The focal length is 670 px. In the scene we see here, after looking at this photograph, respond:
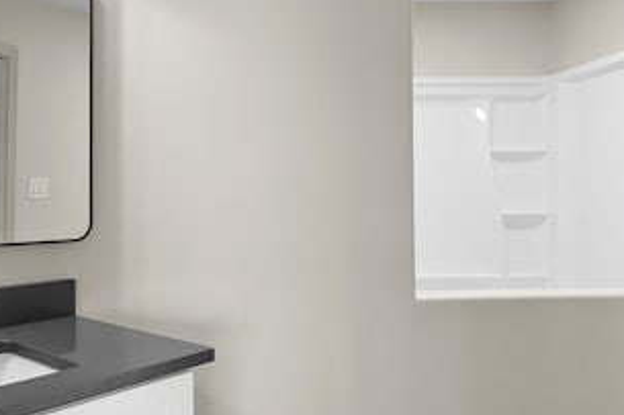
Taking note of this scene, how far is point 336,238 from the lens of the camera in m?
2.17

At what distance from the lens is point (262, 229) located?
211cm

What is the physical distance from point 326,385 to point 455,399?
404 mm

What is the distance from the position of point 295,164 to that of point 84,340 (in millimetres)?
875

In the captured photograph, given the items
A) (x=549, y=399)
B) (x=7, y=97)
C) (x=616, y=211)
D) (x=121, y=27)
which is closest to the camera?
(x=7, y=97)

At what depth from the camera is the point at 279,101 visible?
2.11m

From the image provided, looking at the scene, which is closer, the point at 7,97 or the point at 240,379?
the point at 7,97

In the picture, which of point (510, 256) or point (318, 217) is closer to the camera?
point (318, 217)

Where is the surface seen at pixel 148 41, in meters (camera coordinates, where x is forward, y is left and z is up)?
(1.97, 0.50, 0.50)

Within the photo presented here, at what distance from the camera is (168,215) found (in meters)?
2.02

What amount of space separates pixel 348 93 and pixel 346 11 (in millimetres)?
257

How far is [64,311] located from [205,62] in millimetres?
856

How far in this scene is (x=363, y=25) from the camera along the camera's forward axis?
2.16 metres

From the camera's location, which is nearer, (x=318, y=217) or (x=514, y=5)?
(x=318, y=217)

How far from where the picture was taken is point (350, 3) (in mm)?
2153

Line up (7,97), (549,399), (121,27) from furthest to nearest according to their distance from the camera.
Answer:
(549,399), (121,27), (7,97)

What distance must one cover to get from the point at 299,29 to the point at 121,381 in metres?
1.26

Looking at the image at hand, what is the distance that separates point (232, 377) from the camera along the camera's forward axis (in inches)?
82.7

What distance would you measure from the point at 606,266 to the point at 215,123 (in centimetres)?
276

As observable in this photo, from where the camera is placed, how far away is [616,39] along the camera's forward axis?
3762mm

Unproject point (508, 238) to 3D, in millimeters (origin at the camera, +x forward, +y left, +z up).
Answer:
(4501, -1195, -187)

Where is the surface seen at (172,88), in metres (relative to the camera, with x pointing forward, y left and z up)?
(2.00, 0.43, 0.36)

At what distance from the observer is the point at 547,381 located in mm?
2277
